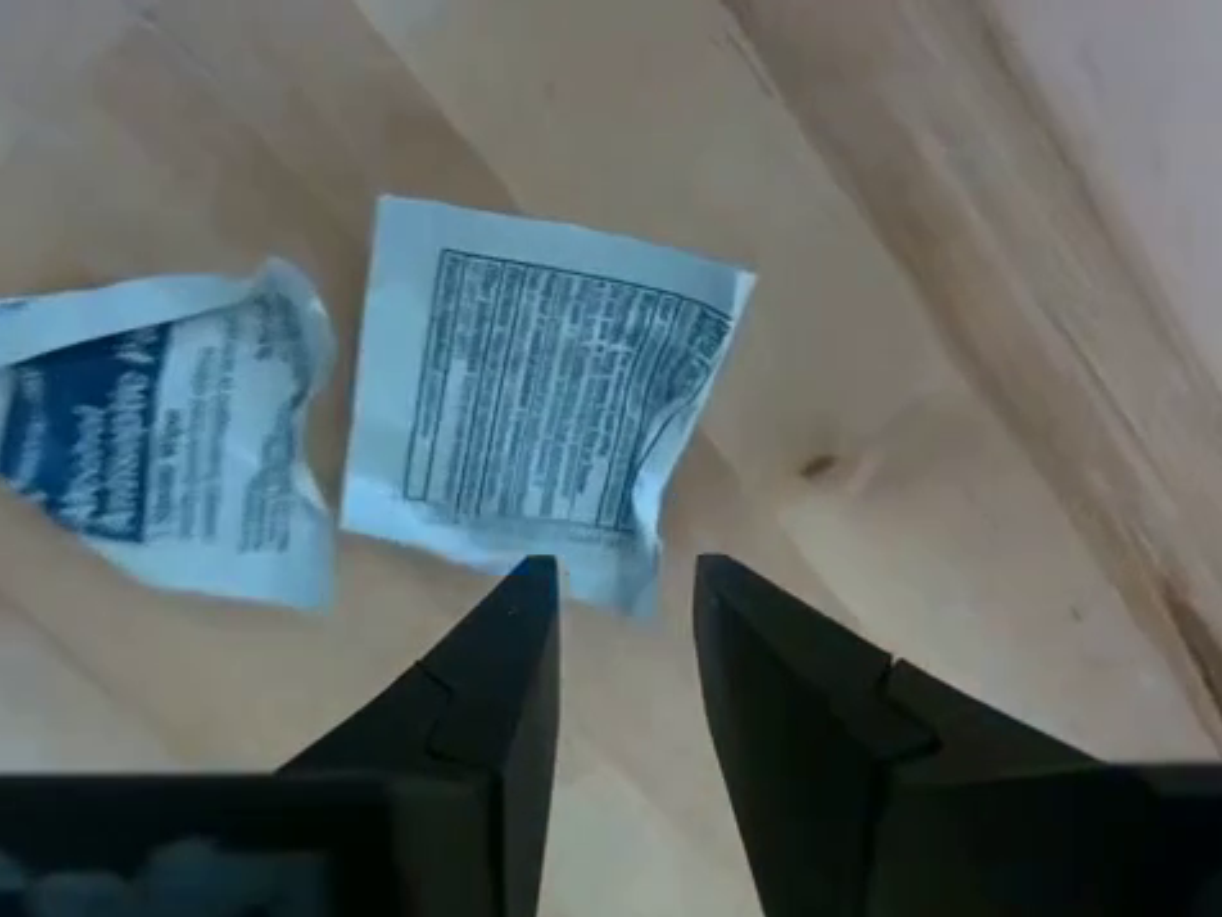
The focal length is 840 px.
How much distance separates the camera from the grey-printed packet at (609,556)? [centimetres] Round it. 12 centimetres
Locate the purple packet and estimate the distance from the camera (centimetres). purple packet not visible
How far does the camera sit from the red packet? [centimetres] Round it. no red packet visible
crumpled blue-printed packet visible? True or false? true
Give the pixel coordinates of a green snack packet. can't see any green snack packet
